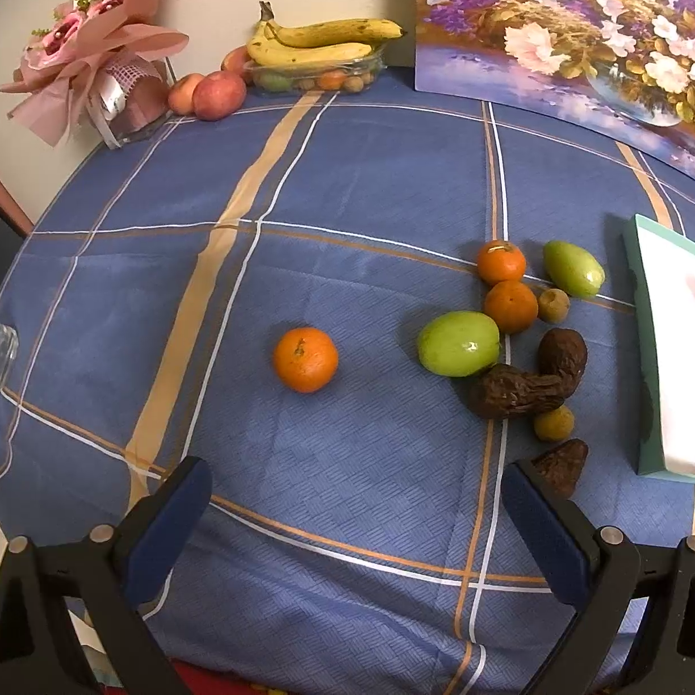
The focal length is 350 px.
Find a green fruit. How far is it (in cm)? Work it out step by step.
Position in the image: (459, 342)
Endpoints: (458, 311), (458, 376)
Size in the image = 376 − 311 = 65 px
True size ≈ 3.7 cm
Distance from the camera = focal length × true size / size in the image = 350 × 3.7 / 65 = 19.9 cm
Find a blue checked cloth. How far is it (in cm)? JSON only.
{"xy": [355, 555], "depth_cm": 17.4}
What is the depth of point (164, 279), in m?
0.26
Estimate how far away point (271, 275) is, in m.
0.25
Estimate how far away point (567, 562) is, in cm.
6.1
